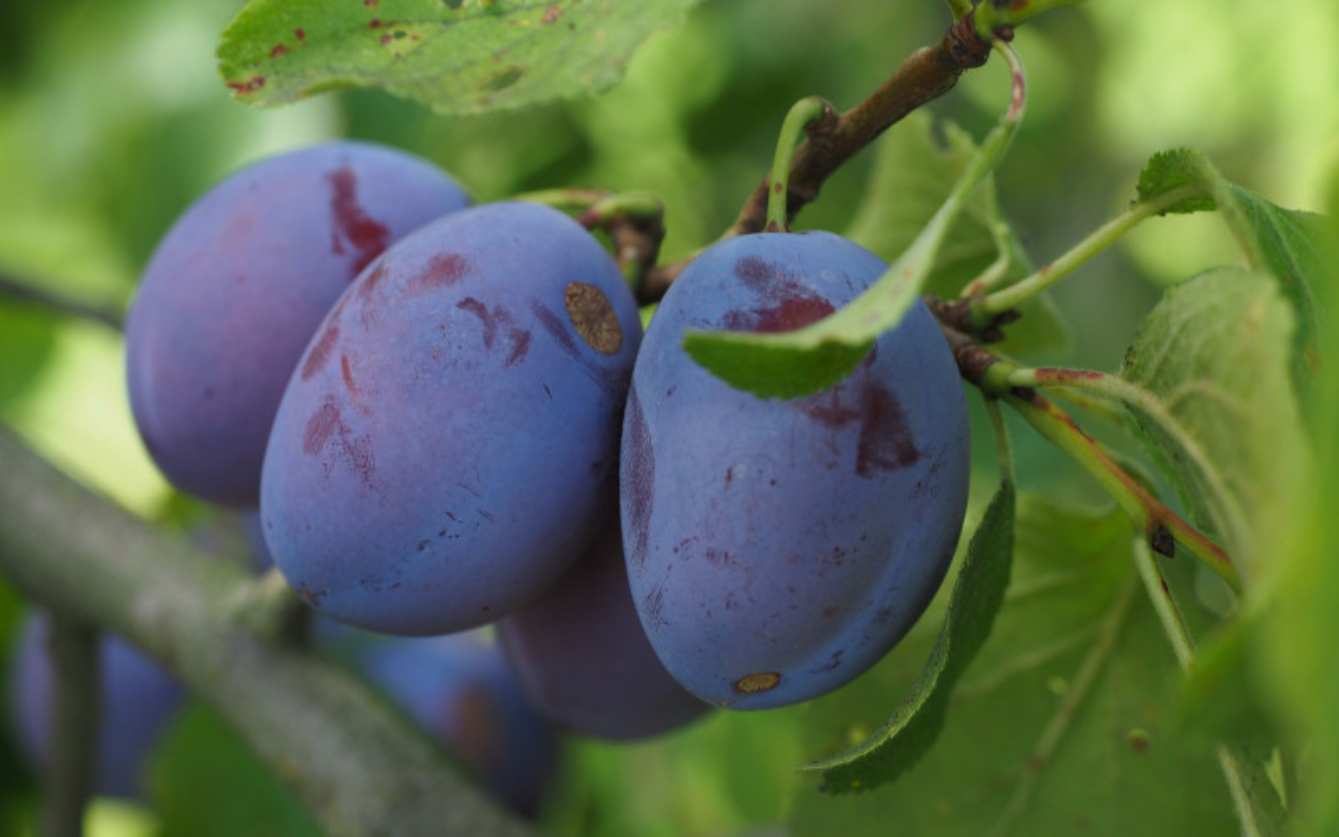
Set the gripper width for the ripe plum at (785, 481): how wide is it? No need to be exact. 36 millimetres
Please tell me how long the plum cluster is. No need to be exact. 94 millimetres
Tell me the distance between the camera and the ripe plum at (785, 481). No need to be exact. 201 millimetres
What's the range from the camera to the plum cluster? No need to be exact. 219 millimetres
